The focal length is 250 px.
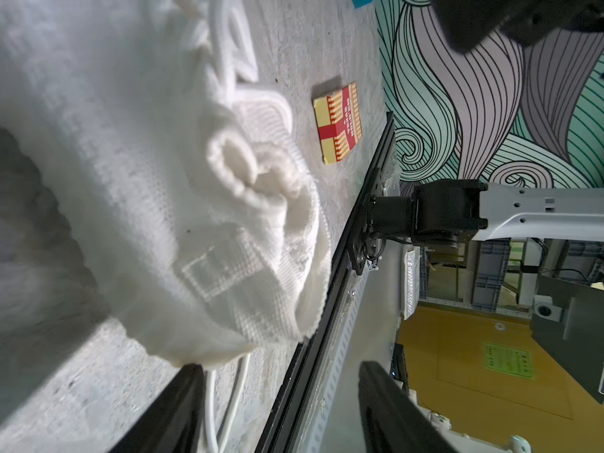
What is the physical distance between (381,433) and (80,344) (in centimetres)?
12.1

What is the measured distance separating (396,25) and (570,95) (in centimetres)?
34.8

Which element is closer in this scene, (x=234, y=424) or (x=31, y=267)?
(x=31, y=267)

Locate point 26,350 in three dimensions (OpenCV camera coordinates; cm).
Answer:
(-10.3, 4.4, 8.6)

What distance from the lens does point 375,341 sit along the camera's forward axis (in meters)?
0.54

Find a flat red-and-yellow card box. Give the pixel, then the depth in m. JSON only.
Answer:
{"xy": [339, 125], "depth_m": 0.286}

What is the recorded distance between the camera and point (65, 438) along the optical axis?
0.10 metres

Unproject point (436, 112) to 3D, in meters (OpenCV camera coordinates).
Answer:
(0.306, -0.246, 0.619)

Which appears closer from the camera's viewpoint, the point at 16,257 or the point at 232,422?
the point at 16,257

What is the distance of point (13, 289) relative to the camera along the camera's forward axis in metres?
0.08

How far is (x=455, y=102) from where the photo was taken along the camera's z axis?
1.952 ft

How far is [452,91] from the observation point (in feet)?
1.92

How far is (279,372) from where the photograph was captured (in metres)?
0.23

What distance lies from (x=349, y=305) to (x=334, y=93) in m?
0.27

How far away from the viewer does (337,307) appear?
340 mm

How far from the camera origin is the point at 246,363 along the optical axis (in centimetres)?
18.6

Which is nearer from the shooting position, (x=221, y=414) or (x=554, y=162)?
(x=221, y=414)

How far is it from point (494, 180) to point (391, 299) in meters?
0.37
